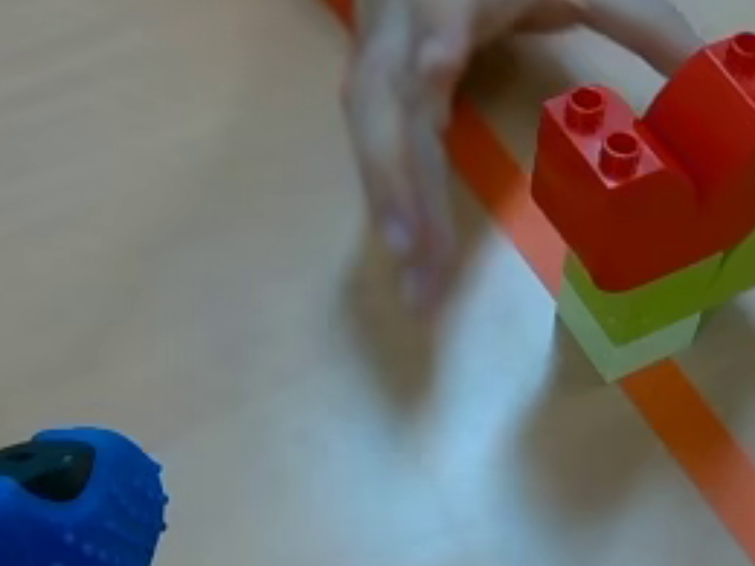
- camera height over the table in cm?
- 29.9cm
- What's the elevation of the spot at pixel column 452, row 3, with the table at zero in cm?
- 5.9cm
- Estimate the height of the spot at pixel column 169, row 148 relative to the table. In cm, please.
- 0.0cm
